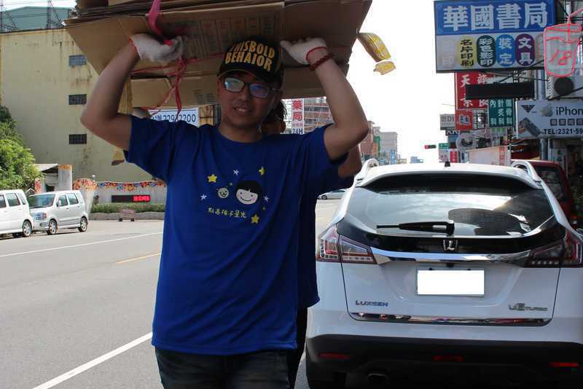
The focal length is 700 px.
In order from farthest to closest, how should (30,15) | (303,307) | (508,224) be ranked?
(30,15), (508,224), (303,307)

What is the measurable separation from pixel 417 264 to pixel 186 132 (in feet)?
6.32

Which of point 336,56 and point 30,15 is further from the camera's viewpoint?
point 30,15

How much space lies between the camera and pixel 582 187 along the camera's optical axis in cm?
2076

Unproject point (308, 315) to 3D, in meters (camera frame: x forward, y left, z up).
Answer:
(4.27, -0.10, -0.73)

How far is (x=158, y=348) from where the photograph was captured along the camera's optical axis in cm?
229

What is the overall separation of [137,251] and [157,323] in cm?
1437

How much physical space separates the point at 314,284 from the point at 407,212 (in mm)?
1602

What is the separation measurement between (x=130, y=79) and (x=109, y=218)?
121 feet

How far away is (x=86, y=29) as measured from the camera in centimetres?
250

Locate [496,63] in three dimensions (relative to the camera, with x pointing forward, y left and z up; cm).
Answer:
(1674, -494, 317)

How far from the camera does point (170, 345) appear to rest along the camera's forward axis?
7.35 ft

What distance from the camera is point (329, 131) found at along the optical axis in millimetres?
2379

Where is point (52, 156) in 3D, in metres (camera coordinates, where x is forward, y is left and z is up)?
(50.04, 16.90, 2.72)

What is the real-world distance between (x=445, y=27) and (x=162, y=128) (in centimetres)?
1561

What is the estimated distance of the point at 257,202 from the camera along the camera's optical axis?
230 centimetres

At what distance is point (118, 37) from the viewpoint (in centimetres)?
254

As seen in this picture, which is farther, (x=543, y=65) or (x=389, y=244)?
(x=543, y=65)

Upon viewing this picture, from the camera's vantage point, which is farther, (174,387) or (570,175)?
(570,175)

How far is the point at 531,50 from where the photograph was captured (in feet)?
54.5

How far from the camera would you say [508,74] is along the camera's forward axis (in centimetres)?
2311

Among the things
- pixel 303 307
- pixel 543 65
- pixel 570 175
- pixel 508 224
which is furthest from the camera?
pixel 570 175

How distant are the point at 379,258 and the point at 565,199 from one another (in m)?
7.33
